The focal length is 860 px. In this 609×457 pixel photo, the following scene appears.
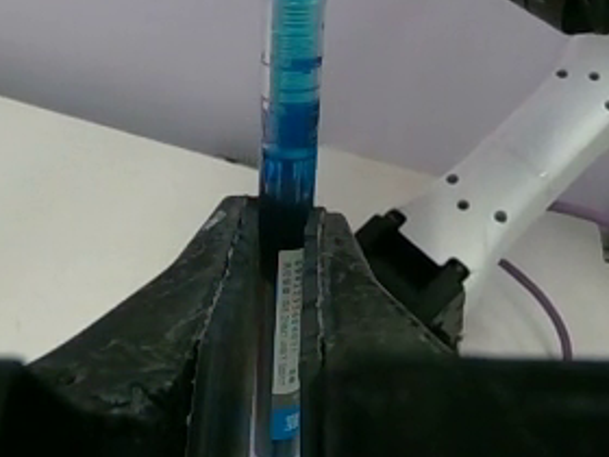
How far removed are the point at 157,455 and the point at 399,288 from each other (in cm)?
39.8

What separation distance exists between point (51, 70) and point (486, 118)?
39.3 centimetres

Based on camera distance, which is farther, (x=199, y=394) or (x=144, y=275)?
(x=144, y=275)

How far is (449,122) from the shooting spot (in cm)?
75.7

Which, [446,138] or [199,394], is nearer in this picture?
[199,394]

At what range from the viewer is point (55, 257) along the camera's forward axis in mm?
615

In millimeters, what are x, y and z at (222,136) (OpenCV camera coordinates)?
(-75, -87, 789)

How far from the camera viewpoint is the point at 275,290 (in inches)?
5.85

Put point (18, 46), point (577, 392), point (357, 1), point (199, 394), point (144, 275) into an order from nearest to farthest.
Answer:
point (577, 392)
point (199, 394)
point (144, 275)
point (357, 1)
point (18, 46)

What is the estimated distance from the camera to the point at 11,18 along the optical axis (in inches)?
28.97

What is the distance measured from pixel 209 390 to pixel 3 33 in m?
0.734

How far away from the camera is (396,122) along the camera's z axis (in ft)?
2.504

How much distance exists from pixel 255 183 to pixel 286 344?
0.594m

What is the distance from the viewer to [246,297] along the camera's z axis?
12.9cm

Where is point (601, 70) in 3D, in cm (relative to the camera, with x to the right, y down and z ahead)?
(17.4, -9.2, 48.9)

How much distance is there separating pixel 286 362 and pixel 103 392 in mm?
83

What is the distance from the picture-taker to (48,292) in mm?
589

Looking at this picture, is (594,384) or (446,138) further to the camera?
(446,138)

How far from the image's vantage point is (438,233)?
1.548 feet

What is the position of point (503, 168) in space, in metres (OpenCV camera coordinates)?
(0.113, -0.034, 0.482)

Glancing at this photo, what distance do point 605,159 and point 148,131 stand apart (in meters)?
0.418

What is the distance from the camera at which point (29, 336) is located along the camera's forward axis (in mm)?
559

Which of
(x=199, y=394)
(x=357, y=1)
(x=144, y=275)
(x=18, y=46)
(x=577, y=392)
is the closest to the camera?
(x=577, y=392)
